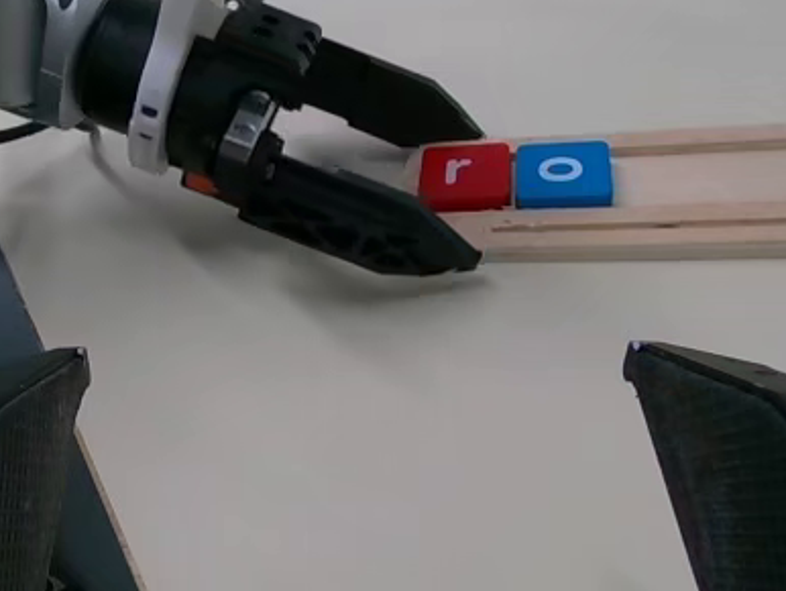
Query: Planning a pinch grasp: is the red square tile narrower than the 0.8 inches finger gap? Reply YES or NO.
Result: NO
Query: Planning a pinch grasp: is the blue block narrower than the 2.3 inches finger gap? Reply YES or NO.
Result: YES
